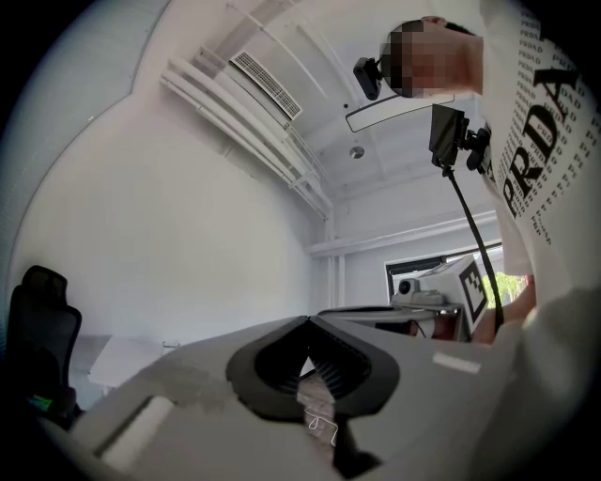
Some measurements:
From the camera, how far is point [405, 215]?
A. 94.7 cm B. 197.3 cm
B
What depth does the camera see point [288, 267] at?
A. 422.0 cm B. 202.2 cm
B
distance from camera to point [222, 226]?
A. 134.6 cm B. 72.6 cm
A
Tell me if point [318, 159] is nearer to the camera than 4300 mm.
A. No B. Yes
B
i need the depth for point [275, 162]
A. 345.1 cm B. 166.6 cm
B
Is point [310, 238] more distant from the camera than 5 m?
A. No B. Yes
A
